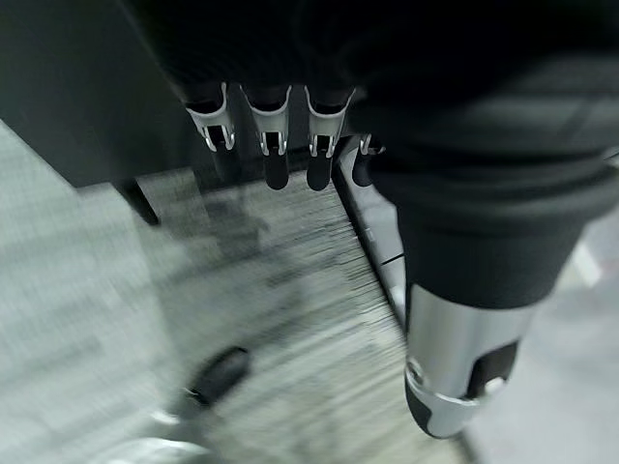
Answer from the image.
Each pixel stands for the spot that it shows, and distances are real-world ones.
Prompt: The point at (121, 397) is how far from the point at (13, 160)?
Response: They're about 515 mm apart.

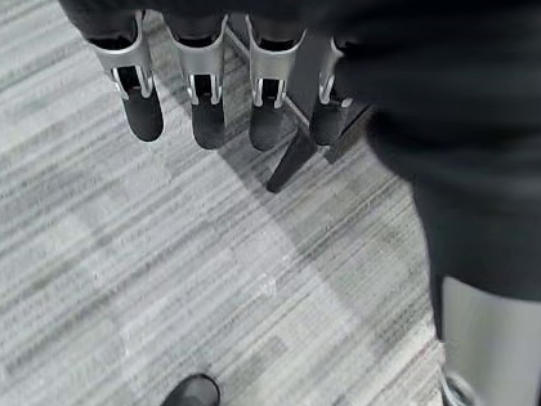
Prompt: The point at (410, 373) is how far from the point at (249, 276)?
Response: They're about 299 mm apart.

